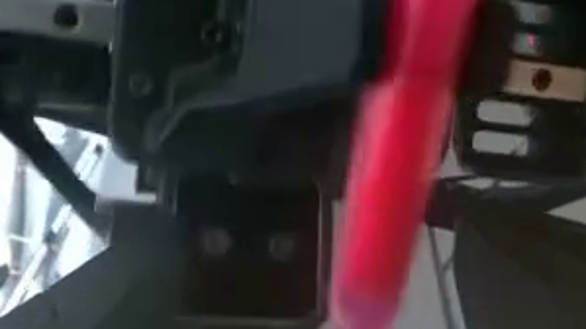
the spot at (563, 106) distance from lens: 0.178 m
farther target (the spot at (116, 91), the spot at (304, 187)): the spot at (304, 187)
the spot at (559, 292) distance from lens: 0.078 m
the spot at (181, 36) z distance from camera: 0.132 m
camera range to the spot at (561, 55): 0.179 m
